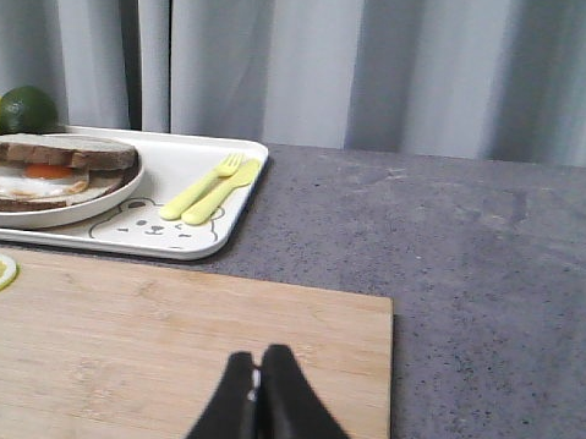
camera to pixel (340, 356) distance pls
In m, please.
0.374 m

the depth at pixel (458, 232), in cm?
56.1 cm

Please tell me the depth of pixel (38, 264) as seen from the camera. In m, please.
0.446 m

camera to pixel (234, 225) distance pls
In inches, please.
21.0 in

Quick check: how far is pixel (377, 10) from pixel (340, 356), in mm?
451 mm

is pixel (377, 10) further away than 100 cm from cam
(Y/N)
N

